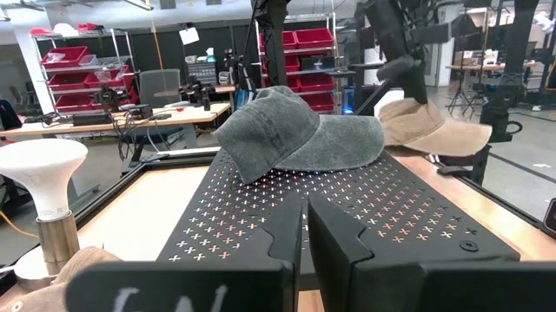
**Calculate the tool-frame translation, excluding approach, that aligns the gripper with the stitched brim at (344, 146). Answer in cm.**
right by 6.1, then down by 4.0

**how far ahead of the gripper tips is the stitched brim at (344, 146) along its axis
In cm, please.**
20.8

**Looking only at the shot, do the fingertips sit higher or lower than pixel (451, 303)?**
higher

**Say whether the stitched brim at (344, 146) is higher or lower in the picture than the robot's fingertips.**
higher

